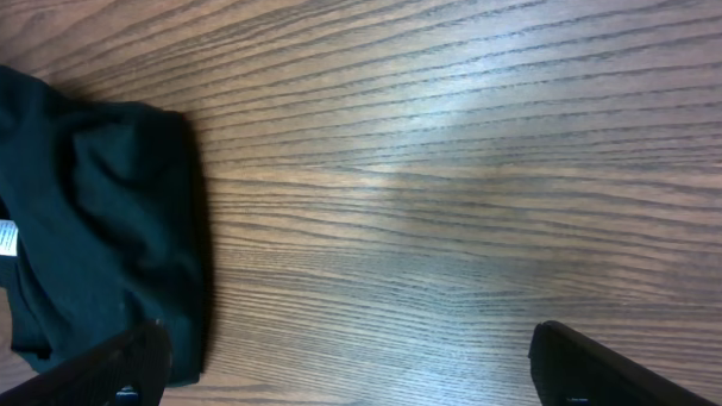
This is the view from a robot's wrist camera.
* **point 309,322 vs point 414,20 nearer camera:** point 414,20
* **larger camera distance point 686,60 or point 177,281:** point 177,281
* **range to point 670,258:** 0.201 m
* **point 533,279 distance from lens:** 0.221 m
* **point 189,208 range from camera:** 0.268 m
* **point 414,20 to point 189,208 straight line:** 0.191 m
